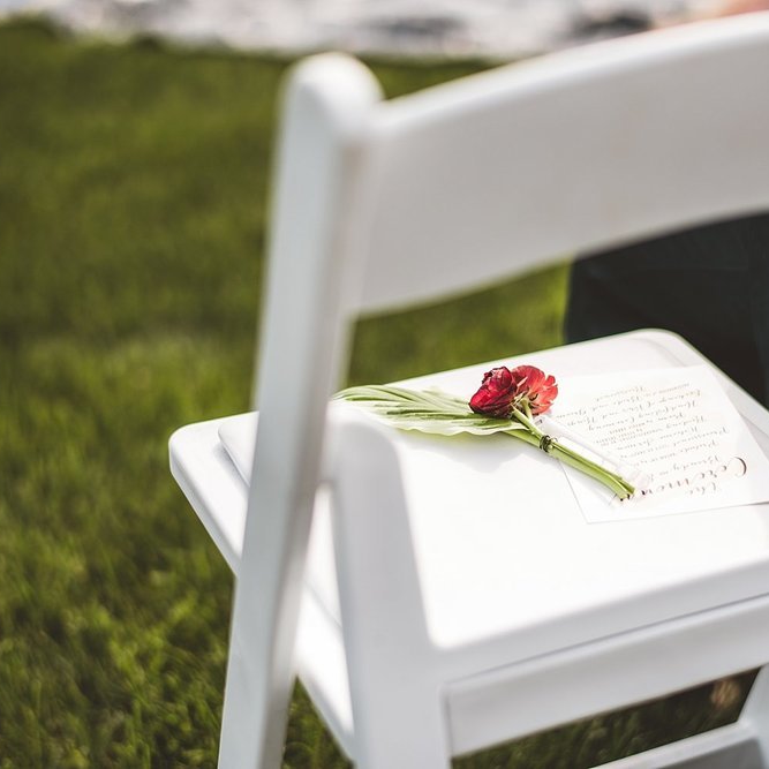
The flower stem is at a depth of 1.083 meters.
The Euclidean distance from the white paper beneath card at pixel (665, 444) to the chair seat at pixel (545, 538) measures 0.128 meters.
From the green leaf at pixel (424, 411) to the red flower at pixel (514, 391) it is 0.059 meters.
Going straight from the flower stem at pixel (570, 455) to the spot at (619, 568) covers 0.118 meters.
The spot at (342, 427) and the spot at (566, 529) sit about 0.222 meters from each other.
